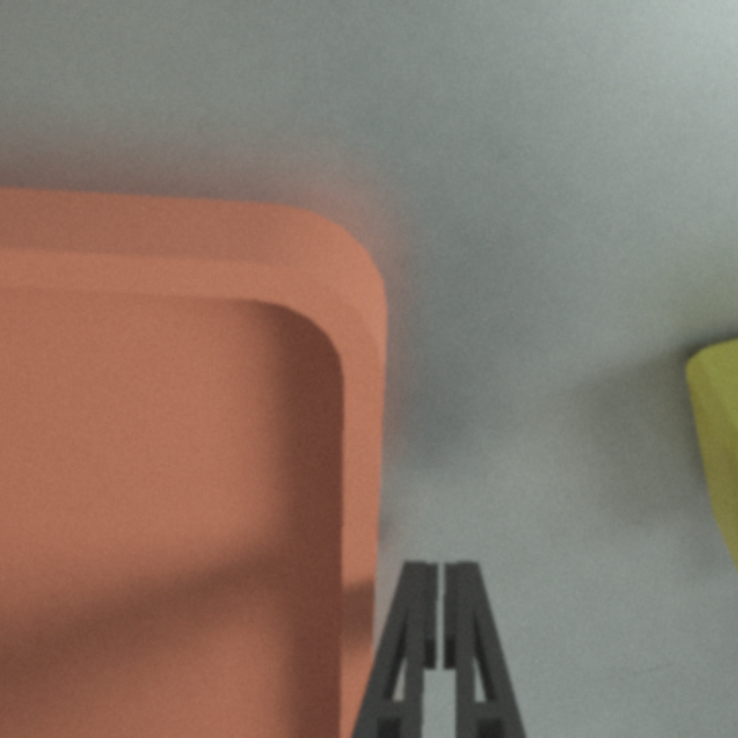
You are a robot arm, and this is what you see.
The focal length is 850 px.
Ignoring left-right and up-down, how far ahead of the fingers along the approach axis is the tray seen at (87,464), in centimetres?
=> Still 1.2 centimetres.
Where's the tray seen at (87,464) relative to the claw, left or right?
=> I'd say left.
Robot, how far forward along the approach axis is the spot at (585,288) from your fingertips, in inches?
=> Something like 0.7 inches.
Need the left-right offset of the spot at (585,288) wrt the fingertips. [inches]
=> 0.9 inches to the right, more or less.
